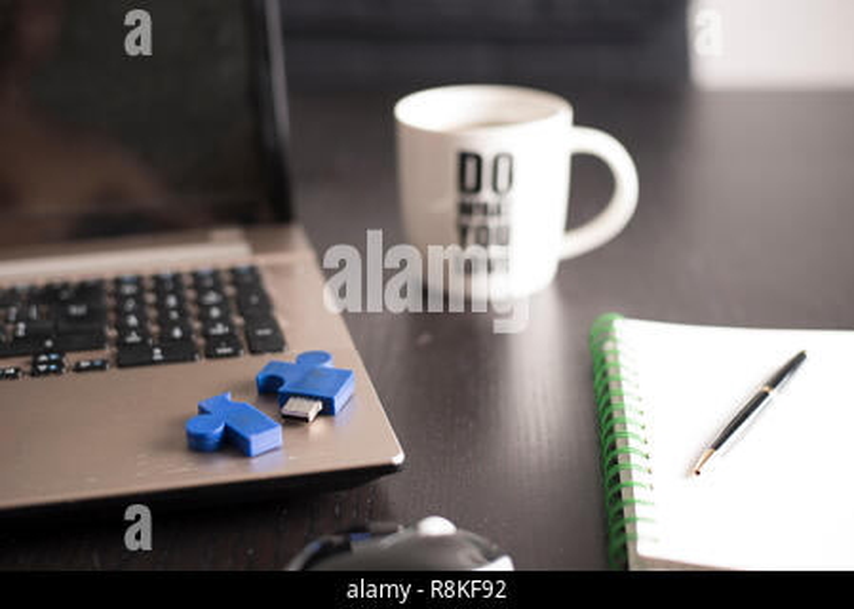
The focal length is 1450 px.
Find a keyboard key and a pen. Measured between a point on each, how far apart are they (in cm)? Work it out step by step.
Keyboard key: pixel (156, 354), depth ≈ 66.2 cm
Pen: pixel (752, 408), depth ≈ 62.0 cm
Difference in the image plane ≈ 26.3 cm
Depth difference = 66.2 - 62.0 = 4.2 cm
Distance = √(difference in the image plane² + depth difference²) = √(26.3² + 4.2²) = 26.6 cm
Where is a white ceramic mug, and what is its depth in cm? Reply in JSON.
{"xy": [501, 185], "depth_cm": 73.1}
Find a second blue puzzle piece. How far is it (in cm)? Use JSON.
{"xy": [232, 427], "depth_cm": 58.5}
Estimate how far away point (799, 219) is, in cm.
88.2
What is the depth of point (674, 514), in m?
0.564
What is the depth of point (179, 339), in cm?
67.7
